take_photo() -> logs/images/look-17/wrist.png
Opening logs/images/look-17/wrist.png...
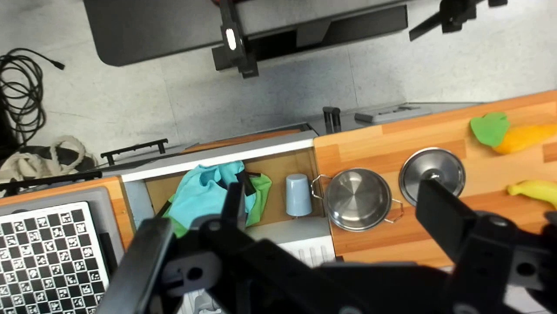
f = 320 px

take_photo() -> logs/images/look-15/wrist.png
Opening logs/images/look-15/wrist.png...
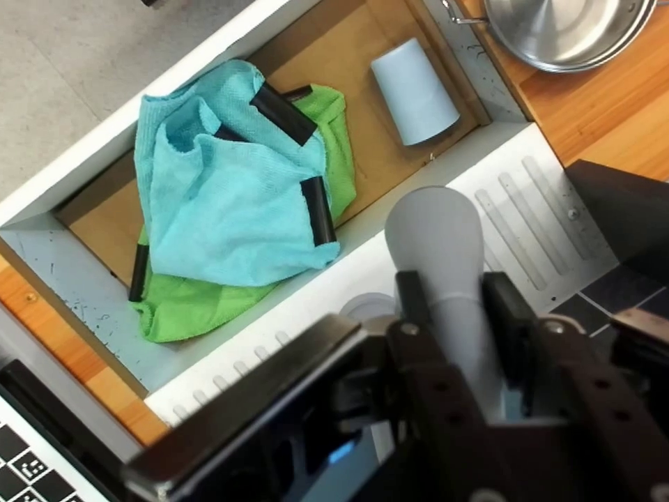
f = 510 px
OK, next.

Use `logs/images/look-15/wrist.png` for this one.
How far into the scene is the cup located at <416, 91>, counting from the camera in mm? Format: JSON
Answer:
{"result_mm": 360}
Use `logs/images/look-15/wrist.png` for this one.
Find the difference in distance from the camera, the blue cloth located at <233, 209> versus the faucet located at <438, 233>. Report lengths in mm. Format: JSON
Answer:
{"result_mm": 199}
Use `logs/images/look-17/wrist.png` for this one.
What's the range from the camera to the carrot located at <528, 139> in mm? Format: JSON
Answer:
{"result_mm": 436}
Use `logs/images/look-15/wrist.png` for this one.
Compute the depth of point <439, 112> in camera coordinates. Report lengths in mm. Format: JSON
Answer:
{"result_mm": 362}
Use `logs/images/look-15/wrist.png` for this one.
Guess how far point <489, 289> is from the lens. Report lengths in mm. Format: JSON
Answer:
{"result_mm": 161}
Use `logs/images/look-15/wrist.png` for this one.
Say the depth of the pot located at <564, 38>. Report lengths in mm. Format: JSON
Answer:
{"result_mm": 283}
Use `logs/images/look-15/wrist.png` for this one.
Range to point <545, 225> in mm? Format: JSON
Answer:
{"result_mm": 326}
